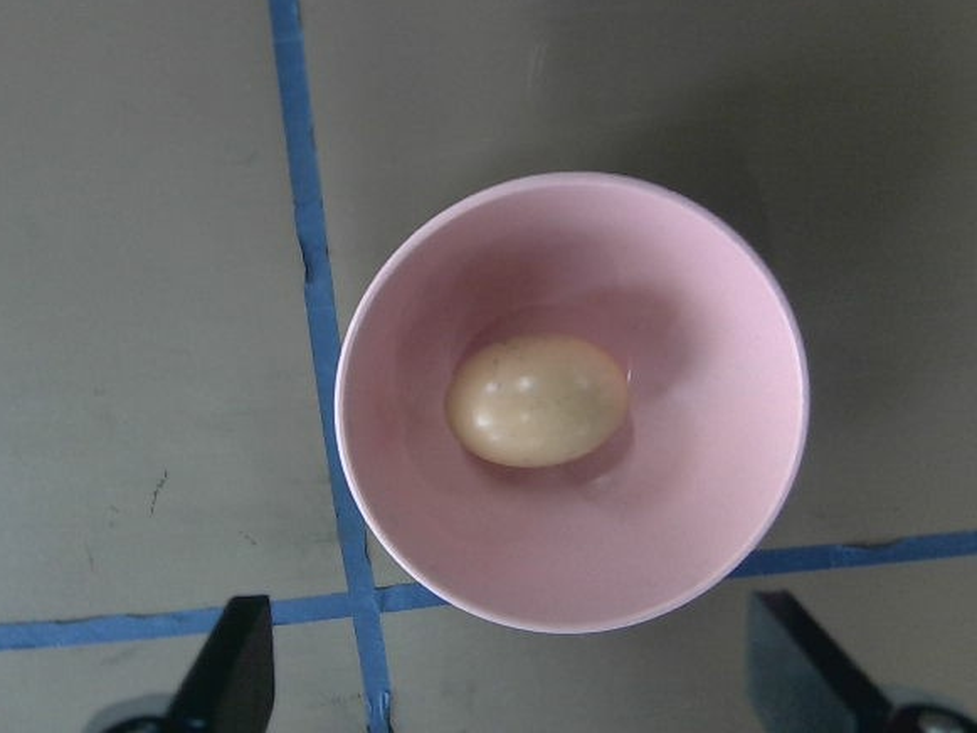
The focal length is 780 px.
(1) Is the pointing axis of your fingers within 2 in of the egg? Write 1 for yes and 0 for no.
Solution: 1
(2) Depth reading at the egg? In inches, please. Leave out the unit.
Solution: 9.6
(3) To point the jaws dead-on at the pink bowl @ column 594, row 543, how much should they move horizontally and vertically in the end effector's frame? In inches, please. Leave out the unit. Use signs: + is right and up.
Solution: 1.5, -0.9
